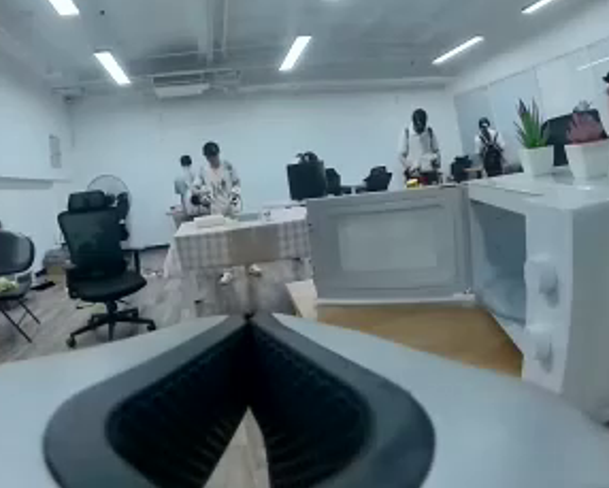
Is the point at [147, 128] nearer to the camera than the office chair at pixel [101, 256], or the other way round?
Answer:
I'd say the office chair at pixel [101, 256].
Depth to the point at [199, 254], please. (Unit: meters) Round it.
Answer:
Roughly 2.19 meters from the viewpoint.
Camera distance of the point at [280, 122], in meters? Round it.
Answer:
The point at [280, 122] sits about 5.24 meters away.
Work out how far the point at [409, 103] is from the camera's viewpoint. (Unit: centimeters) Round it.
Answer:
It's 559 centimeters away.
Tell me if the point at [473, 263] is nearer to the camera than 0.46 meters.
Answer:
No
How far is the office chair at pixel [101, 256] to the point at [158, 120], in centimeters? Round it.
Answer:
roughly 347 centimeters
